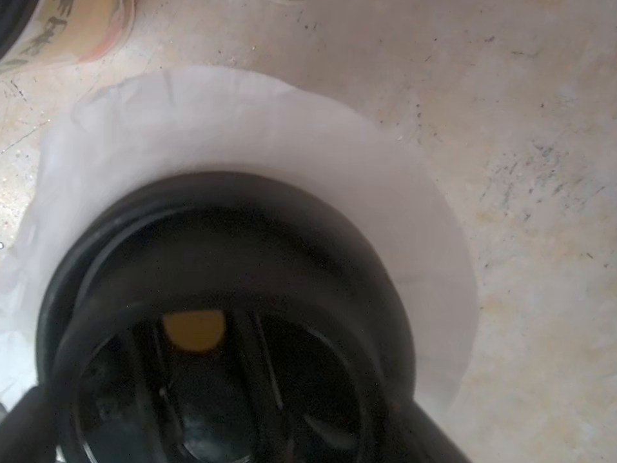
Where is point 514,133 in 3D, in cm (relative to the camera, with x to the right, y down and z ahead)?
(12.5, -6.0, 30.7)

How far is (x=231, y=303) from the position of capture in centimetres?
7.9

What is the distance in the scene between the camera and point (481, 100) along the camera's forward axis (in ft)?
0.97

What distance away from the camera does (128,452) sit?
9.1 centimetres

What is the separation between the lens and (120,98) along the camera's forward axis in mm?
86

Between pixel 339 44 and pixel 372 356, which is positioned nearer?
pixel 372 356

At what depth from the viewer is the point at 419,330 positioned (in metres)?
0.12

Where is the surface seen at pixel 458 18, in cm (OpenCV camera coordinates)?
(8.7, -12.1, 27.6)

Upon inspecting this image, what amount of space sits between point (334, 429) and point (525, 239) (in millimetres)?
273

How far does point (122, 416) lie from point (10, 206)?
227mm

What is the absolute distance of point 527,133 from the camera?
0.31 metres

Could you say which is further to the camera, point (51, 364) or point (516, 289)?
point (516, 289)

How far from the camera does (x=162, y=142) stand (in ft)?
0.29

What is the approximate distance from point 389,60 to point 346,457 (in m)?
0.23

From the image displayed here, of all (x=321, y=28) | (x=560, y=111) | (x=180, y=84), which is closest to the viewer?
(x=180, y=84)

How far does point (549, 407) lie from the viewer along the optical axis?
37.6 centimetres

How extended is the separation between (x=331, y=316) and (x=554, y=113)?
28.1 centimetres

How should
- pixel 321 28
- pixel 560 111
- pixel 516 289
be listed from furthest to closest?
pixel 516 289 → pixel 560 111 → pixel 321 28

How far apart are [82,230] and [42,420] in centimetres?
3.7

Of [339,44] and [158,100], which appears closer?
[158,100]

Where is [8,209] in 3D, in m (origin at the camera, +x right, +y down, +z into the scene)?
(-0.195, -0.012, 0.248)

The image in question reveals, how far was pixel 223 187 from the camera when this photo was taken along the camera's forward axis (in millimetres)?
89

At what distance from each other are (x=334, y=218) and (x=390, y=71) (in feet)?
0.67
